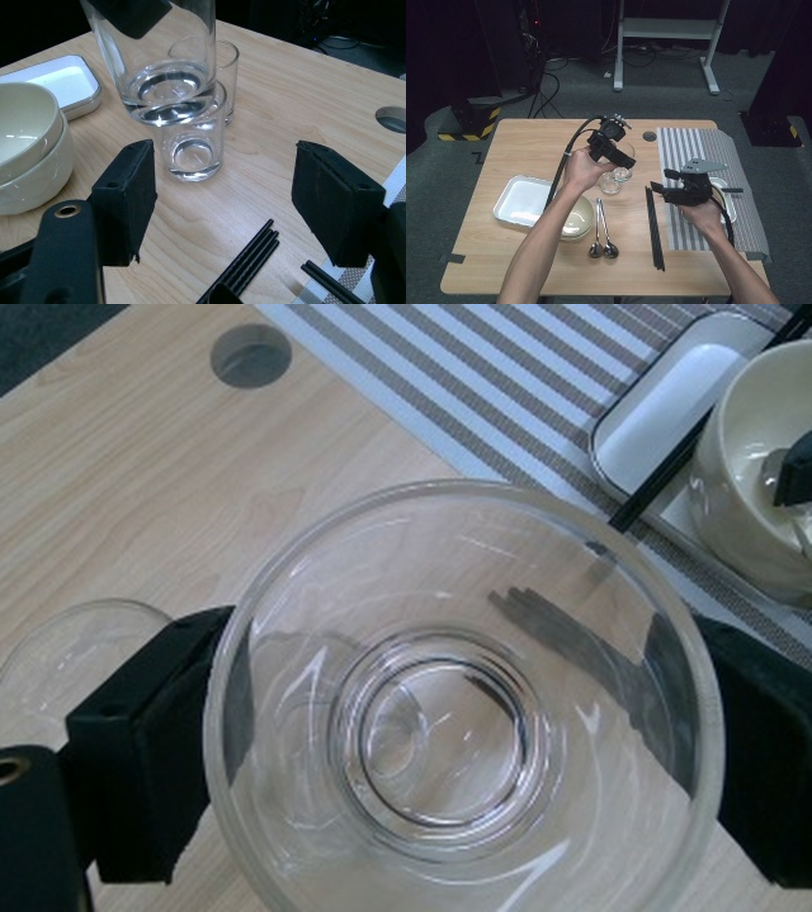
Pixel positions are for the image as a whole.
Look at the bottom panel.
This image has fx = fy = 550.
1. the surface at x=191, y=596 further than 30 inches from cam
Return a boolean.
False
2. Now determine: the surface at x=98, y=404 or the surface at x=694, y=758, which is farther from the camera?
surface at x=98, y=404
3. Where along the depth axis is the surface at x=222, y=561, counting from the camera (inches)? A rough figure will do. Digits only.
11
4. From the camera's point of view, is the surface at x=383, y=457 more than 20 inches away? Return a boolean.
False
